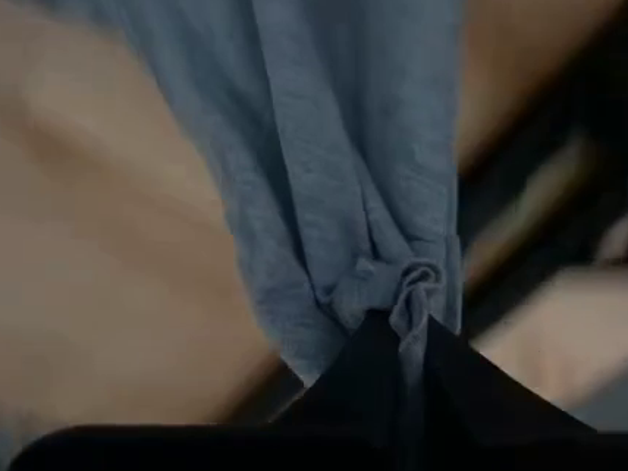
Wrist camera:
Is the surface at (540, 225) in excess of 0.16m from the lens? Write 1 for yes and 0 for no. 1
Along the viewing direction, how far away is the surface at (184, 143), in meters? 0.205m
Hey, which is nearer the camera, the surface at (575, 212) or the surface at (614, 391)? The surface at (575, 212)
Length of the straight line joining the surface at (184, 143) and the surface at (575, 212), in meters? 0.175m
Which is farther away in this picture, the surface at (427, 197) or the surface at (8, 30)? The surface at (8, 30)
